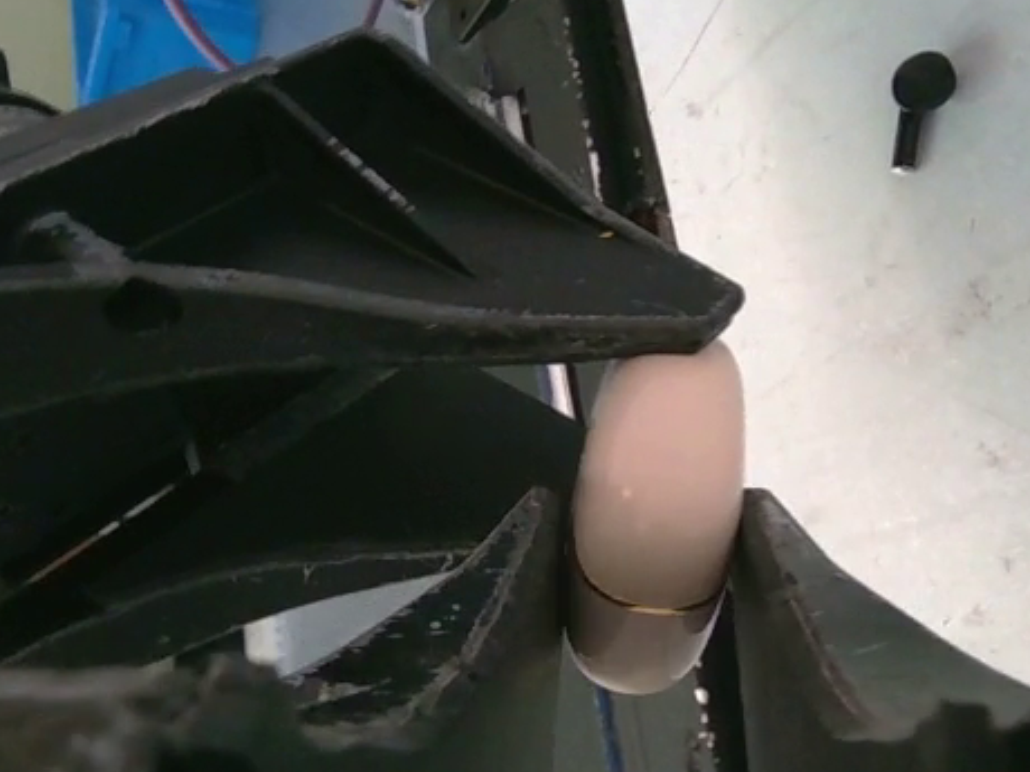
### So how far away from us is the charging case in this picture?
12.3 centimeters.

### teleop here, will the charging case fit between the pads at 3.2 centimeters open?
Yes.

### how long the charging case in real life
4.7 centimeters.

